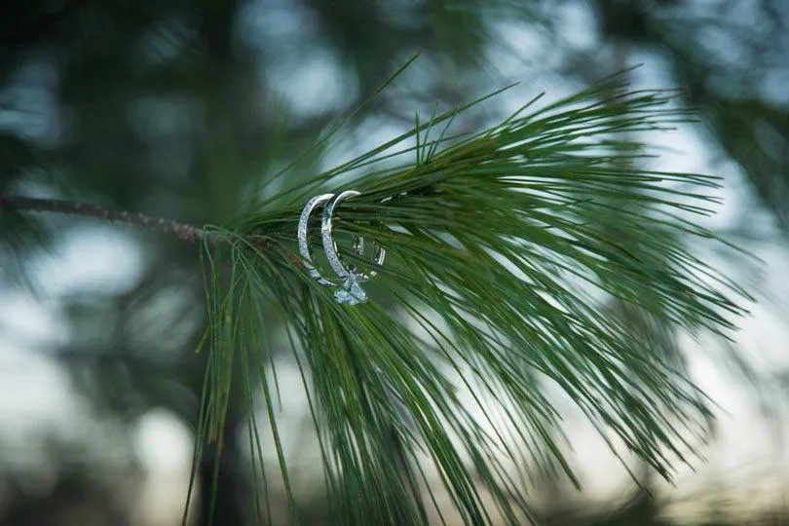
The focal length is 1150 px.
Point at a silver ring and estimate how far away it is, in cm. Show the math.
Position in the image: (356, 244)
Edges: (330, 203), (360, 281)
Apparent span = √((360 − 330)² + (281 − 203)²) = 84 px
Physical span ≈ 1.7 cm
Depth = focal length × physical span / apparent span = 1150 × 1.7 / 84 = 23.3 cm
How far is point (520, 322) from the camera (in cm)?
22.6
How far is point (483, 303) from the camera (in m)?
0.233
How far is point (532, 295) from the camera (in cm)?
22.4
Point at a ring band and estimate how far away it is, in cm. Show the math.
Position in the image: (304, 241)
Edges: (311, 199), (312, 277)
Apparent span = √((312 − 311)² + (277 − 199)²) = 78 px
Physical span ≈ 1.6 cm
Depth = focal length × physical span / apparent span = 1150 × 1.6 / 78 = 23.6 cm
